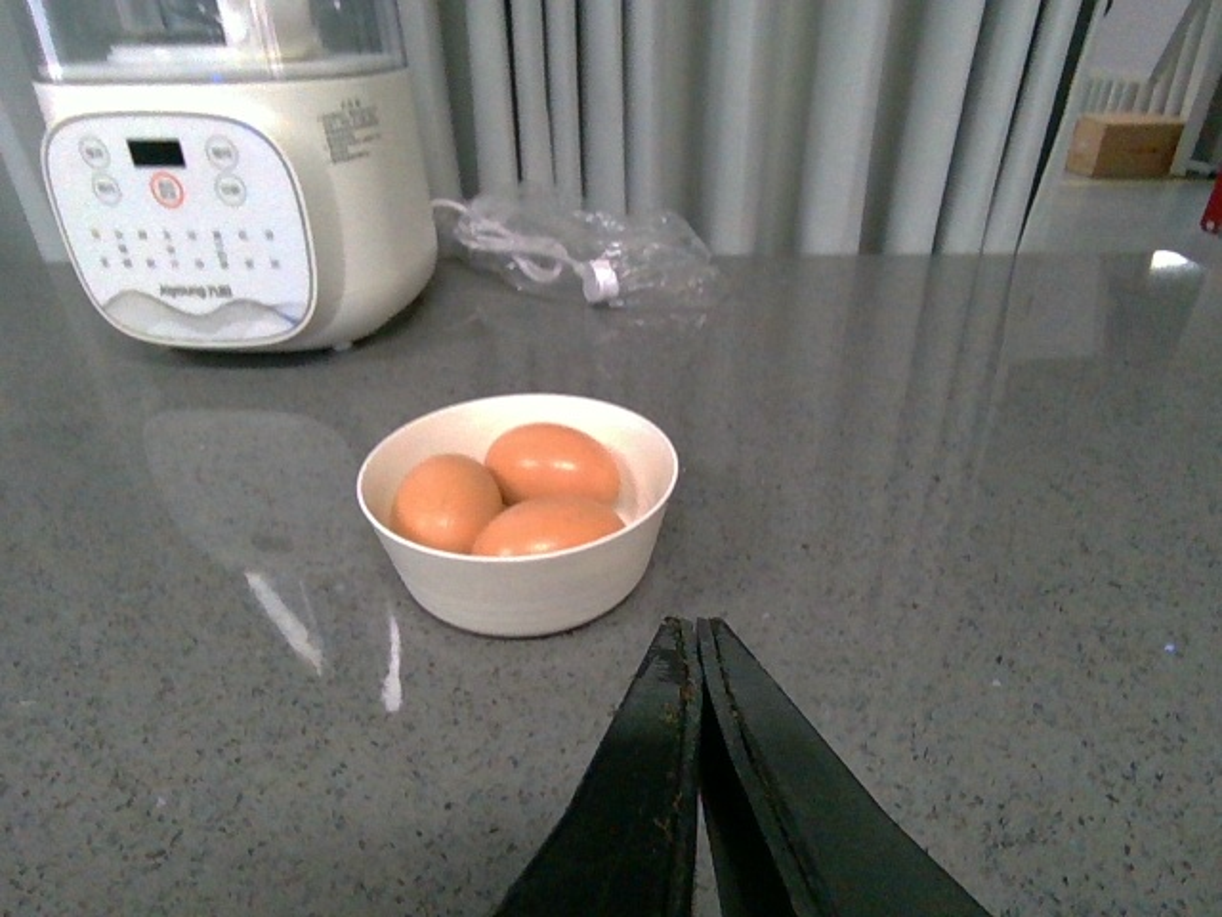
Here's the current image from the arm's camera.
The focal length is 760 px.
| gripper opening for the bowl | 10.6 cm |
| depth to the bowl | 25.3 cm |
